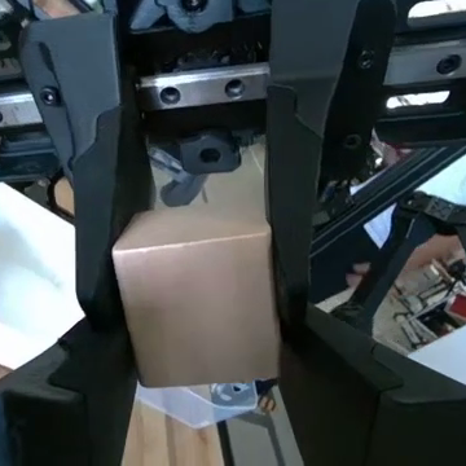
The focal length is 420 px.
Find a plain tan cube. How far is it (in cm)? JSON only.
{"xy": [190, 251], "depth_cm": 8.5}
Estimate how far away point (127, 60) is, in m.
0.121
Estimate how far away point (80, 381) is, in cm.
6.2
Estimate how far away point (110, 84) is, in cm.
10.4
